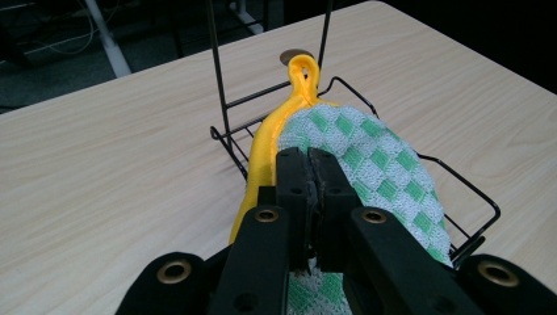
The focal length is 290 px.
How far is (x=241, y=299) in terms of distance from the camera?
0.165 feet

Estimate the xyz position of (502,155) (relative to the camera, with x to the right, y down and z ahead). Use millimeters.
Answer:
(246, -2, 310)

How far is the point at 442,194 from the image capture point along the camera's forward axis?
0.908 feet

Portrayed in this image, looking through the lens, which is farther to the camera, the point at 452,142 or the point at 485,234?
the point at 452,142

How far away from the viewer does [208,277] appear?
62 mm

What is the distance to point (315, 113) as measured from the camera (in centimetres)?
15.2

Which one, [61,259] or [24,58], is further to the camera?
[24,58]

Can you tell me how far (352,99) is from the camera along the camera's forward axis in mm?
357

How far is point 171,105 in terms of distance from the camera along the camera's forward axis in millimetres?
341

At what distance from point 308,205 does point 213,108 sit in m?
0.28

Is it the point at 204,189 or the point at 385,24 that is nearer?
the point at 204,189

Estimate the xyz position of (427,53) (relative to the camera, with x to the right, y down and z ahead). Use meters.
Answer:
(0.225, -0.159, 0.429)

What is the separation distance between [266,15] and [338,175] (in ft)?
4.89

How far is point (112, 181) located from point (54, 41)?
5.649 ft

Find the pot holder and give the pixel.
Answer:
(368, 147)

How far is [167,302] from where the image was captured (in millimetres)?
51

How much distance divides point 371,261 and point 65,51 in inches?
73.36

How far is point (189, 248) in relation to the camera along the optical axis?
23.7cm
